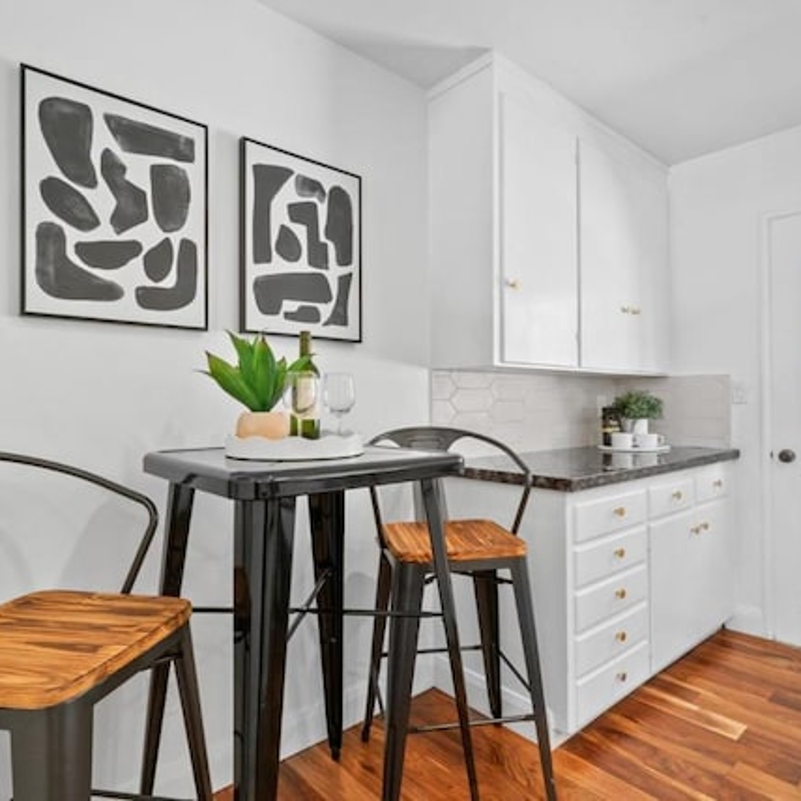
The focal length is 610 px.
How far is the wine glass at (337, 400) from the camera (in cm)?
154.4
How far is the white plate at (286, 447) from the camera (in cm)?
133.0
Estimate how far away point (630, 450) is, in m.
2.95
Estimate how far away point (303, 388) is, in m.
1.42
